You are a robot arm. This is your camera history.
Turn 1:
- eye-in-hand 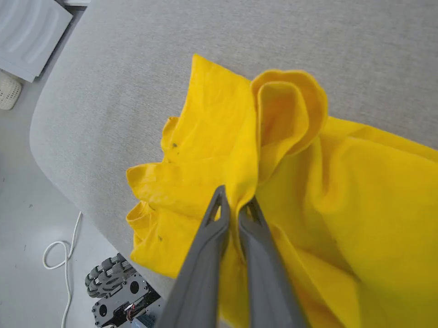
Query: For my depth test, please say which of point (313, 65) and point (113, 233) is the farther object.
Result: point (113, 233)
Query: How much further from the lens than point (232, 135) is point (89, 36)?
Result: 18.2 centimeters
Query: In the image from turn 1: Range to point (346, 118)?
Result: 14.9 centimeters
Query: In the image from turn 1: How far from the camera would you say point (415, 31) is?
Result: 14.4 centimeters
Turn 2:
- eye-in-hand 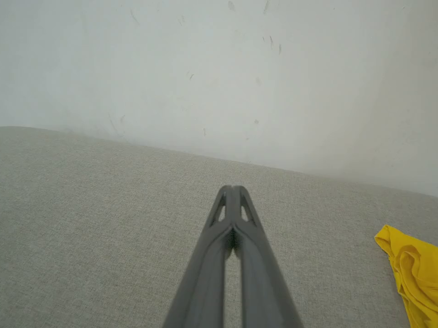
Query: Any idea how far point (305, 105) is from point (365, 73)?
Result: 12.2 centimeters
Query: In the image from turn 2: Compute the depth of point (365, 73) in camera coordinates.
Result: 40.0 centimeters
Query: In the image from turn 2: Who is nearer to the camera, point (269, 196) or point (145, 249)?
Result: point (145, 249)
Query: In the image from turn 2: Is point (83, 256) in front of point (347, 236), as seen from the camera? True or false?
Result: true
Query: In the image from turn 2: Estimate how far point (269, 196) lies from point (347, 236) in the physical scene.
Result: 11.5 centimeters
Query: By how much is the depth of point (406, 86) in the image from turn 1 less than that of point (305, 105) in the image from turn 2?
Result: 32.3 centimeters
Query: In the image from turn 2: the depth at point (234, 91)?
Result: 48.6 centimeters
